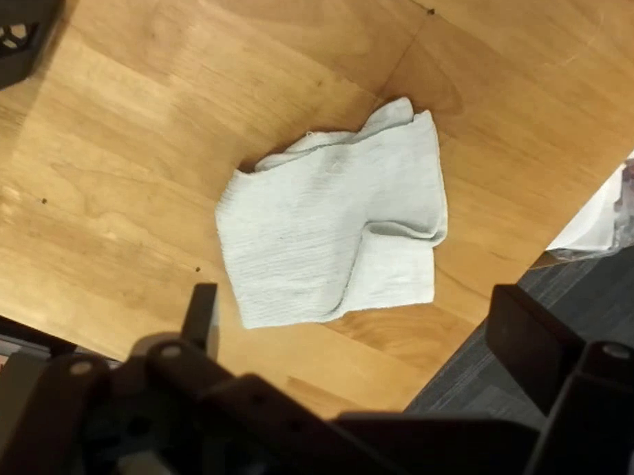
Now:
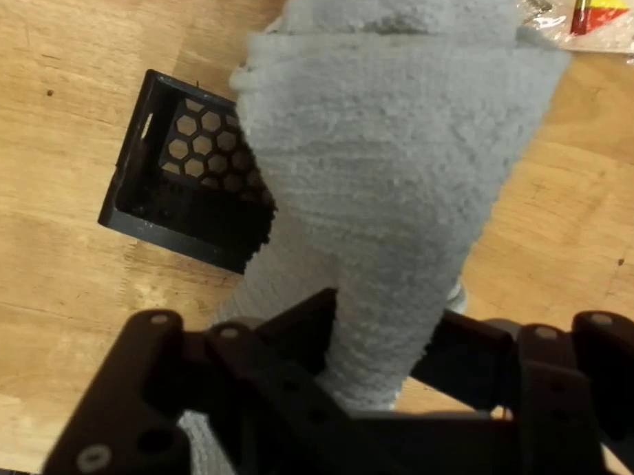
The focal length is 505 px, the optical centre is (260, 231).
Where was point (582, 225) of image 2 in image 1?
[296, 128]
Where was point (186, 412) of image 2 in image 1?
on the gripper
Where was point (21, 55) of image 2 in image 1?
out of view
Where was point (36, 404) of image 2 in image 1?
out of view
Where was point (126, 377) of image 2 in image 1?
on the gripper
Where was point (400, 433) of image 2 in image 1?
on the gripper
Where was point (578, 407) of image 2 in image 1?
on the gripper
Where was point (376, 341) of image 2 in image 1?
out of view
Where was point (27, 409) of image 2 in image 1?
out of view
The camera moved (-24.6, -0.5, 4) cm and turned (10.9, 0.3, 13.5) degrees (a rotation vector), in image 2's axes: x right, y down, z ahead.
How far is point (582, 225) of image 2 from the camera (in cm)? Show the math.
Same point in image 1: (296, 128)
Lens distortion: small
With the camera's turn undone = (296, 128) rotated by (-10.9, -0.3, -13.5) degrees = (279, 220)
Shift in x = 279 - 582 = -303 px
Pixels from centre = 279 - 260 = 19 px
Depth = (focal length * move right - pixels from centre * move ahead) / shift = (505 * (-24.6) - 19 * 4) / (-303) = (-12423 - 76) / (-303) = -12499 / (-303) = 41.3 cm
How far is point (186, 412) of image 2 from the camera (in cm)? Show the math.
Same point in image 1: it moves with the camera, so can't triangulate
Estimated depth ~ 11.8 cm
